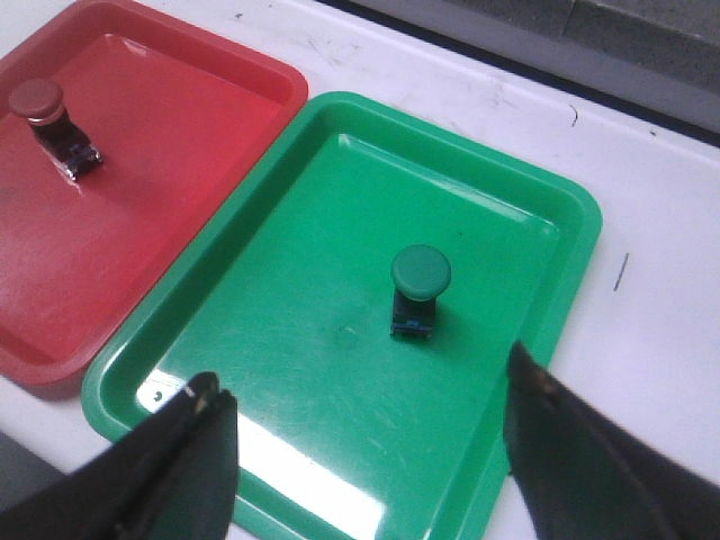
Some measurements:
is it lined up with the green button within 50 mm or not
no

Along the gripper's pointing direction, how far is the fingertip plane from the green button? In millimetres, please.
220 mm.

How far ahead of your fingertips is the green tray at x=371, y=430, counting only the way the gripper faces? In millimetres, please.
Estimated 203 mm.

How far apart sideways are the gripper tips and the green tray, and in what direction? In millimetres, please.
From here, 5 mm right.

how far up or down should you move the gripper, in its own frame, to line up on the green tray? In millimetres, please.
Roughly 163 mm down.

